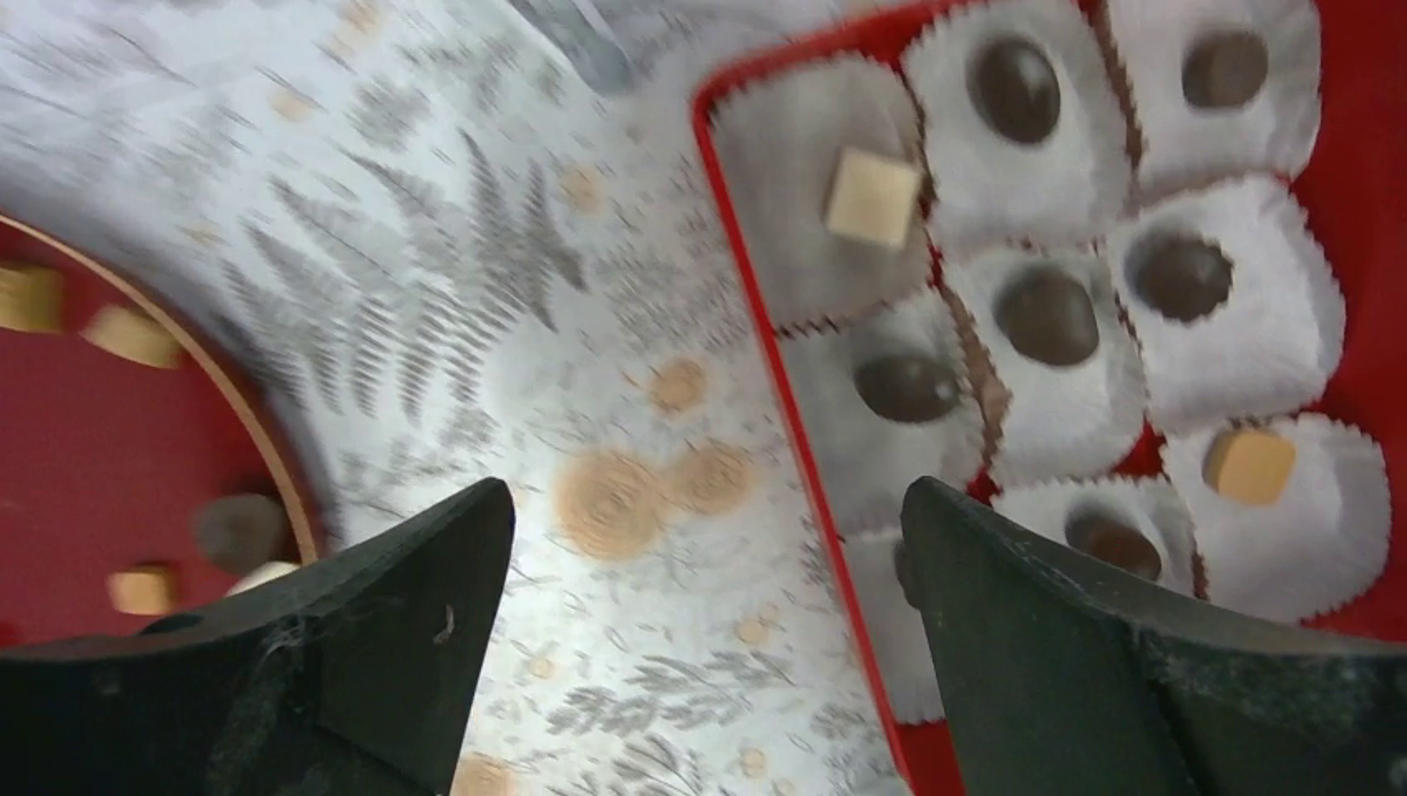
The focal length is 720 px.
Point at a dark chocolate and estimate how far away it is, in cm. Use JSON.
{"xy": [1047, 324], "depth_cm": 25.5}
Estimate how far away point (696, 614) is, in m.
0.295
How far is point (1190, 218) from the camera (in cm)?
25.2
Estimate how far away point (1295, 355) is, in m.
0.266
